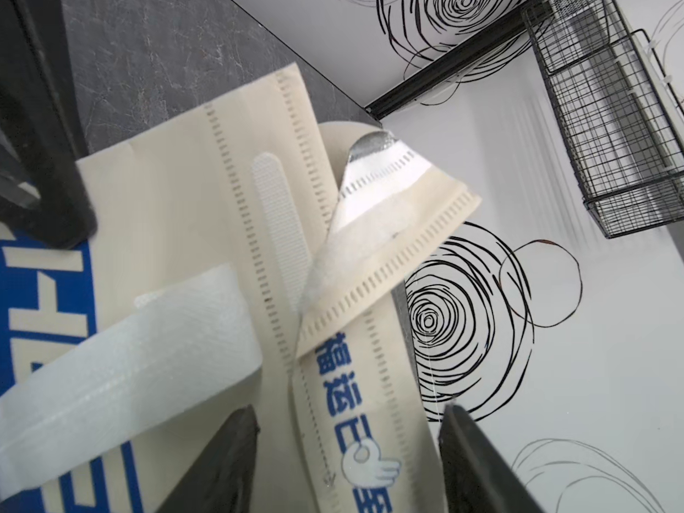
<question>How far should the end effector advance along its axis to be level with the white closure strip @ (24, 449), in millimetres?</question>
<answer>7</answer>
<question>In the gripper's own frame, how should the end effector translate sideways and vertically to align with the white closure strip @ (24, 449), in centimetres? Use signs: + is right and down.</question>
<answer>[-10.0, 2.3]</answer>
